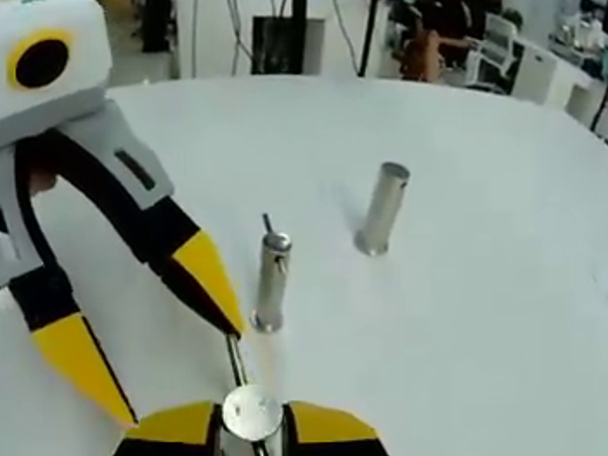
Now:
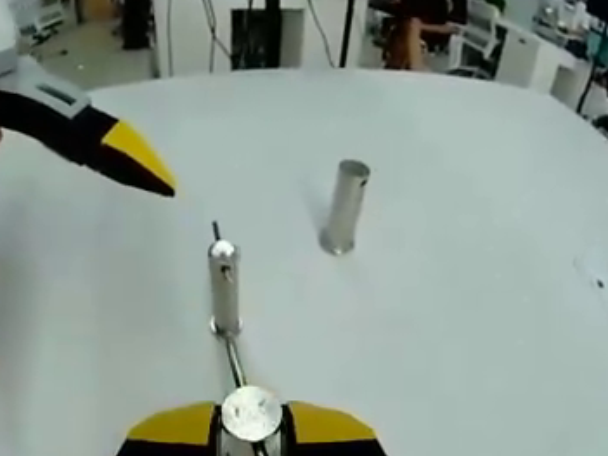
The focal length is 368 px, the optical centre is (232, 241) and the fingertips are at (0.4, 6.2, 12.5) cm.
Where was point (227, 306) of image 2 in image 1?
[272, 299]
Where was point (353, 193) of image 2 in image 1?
[393, 194]
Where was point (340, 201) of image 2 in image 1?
[379, 202]
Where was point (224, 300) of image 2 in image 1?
[269, 293]
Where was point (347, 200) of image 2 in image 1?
[386, 201]
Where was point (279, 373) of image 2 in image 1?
[308, 370]
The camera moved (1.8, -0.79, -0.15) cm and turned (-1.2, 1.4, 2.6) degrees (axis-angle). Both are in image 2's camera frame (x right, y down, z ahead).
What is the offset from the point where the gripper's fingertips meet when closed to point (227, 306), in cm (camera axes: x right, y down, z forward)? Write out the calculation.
Same point in image 1: (272, 299)
Lens distortion: small
With the camera's turn undone = (272, 299) rotated by (1.2, -1.4, -2.6) degrees = (265, 289)
Shift in x = 265 - 227 = 38 px
Pixels from centre = 265 - 232 = 33 px
Depth = (focal length · move right - pixels from centre · move ahead) / shift = (368 · 1.8 - 33 · (-0.15)) / 38 = (662.4 - (-4.95)) / 38 = 667.35 / 38 = 17.6 cm
Right of the camera = (x - centre x) · depth / focal length = (227 - 232) · 17.6 / 368 = -0.2 cm
Down from the camera = (y - centre y) · depth / focal length = (306 - 241) · 17.6 / 368 = 3.1 cm
Offset = (right, down, depth) - fingertips = (-0.2, 3.1, 17.6) - (0.4, 6.2, 12.5) = (-0.6, -3.1, 5.1) cm
Is that point where the fingertips would close? no
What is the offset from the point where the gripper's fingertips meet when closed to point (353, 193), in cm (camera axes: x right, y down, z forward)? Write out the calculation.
Same point in image 1: (393, 194)
Lens distortion: too large to triangulate
Estimated depth ≈ 21.1 cm
Right of the camera ≈ 7.2 cm
Down from the camera ≈ -2.9 cm
Offset = (right, down, depth) - fingertips = (7.2, -2.9, 21.1) - (0.4, 6.2, 12.5) = (6.8, -9.1, 8.6) cm
Is that point where the fingertips would close? no
